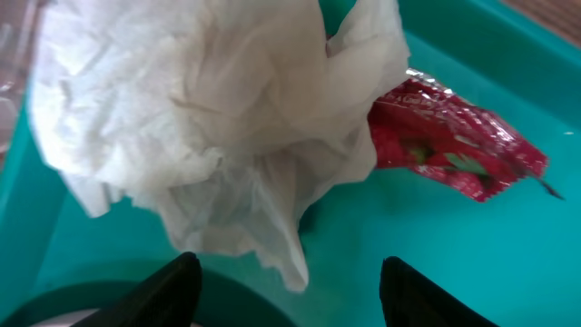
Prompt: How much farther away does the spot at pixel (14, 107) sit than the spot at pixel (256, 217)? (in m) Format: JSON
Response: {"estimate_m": 0.023}

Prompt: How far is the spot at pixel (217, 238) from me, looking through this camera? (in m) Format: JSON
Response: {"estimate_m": 0.096}

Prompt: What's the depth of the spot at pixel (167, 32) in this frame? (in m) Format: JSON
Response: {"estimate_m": 0.072}

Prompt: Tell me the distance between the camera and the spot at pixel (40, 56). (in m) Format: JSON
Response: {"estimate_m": 0.074}

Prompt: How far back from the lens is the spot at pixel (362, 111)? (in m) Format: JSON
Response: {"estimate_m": 0.074}

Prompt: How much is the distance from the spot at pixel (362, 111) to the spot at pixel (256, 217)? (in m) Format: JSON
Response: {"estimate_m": 0.046}

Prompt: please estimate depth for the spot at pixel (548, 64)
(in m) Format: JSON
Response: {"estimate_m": 0.090}

